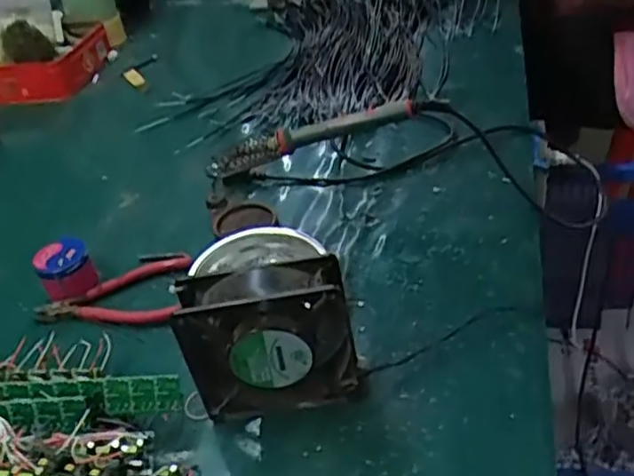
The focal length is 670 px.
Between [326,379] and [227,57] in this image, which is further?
[227,57]

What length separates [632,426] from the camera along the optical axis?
46.72 inches

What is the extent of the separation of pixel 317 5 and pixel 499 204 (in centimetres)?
57.8

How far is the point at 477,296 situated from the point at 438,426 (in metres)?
0.135

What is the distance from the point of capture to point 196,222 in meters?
0.712

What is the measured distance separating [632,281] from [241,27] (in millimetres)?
872

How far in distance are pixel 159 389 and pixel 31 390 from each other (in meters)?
0.095

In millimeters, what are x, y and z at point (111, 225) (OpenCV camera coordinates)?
(-234, -15, 761)

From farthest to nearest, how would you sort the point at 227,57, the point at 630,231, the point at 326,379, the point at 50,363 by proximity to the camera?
1. the point at 630,231
2. the point at 227,57
3. the point at 50,363
4. the point at 326,379

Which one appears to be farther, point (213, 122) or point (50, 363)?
point (213, 122)

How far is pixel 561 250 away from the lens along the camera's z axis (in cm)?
92.2

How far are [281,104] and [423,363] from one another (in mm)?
460

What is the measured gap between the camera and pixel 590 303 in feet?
4.285

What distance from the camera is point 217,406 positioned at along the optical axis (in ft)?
1.663

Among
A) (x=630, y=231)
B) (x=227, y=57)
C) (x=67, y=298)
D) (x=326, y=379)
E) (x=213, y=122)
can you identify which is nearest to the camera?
(x=326, y=379)

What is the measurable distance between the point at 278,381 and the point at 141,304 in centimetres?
20.6

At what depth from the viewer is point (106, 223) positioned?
764 millimetres

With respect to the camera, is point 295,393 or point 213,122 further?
point 213,122

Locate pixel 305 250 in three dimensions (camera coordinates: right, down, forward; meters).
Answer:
(-0.010, 0.012, 0.627)

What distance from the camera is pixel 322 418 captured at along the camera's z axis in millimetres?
509

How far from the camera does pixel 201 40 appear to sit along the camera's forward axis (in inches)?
44.23

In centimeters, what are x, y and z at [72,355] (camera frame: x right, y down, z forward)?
(-21.0, 10.1, 57.5)

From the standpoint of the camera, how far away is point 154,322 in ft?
1.985
